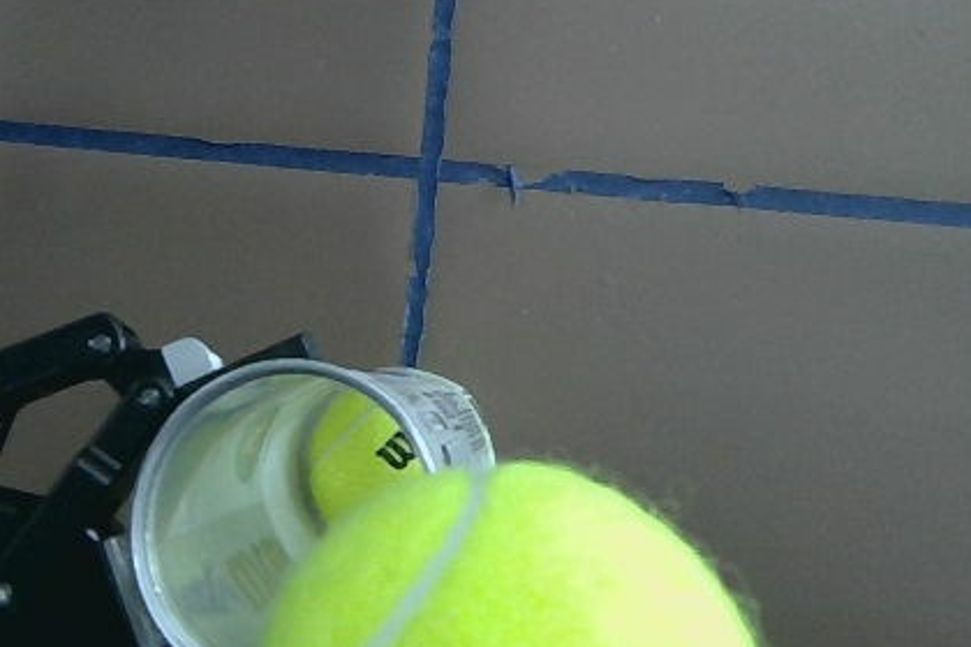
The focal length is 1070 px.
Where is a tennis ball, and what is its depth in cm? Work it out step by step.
Pixel: (509, 606)
Endpoints: (276, 604), (736, 604)
Apparent span = 736 - 276 = 460 px
True span ≈ 8.1 cm
Distance = focal length * true span / apparent span = 1070 * 8.1 / 460 = 18.8 cm
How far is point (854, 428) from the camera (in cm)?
43.6
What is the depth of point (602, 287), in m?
0.46
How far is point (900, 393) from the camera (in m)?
0.44
